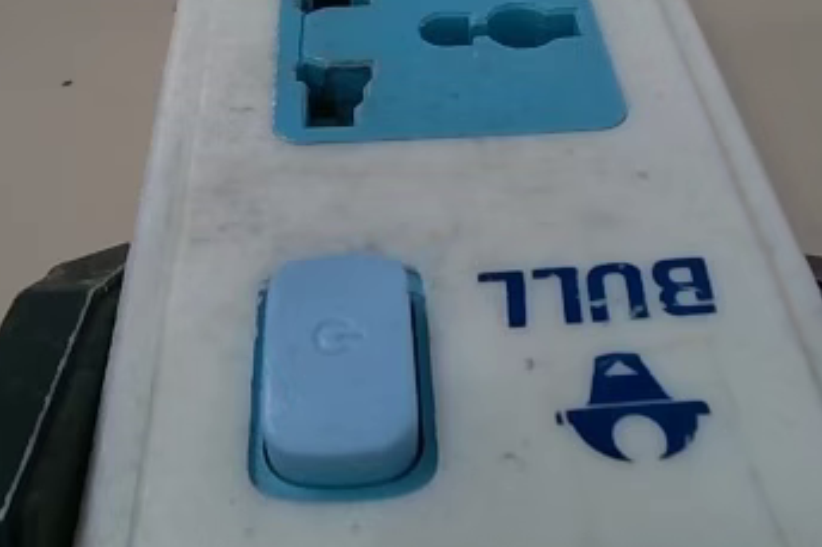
From the image, the width of the switch is estimated at 0.4 in.
The switch is at a depth of 2.5 in.
The physical length of the switch comes to roughly 0.6 in.
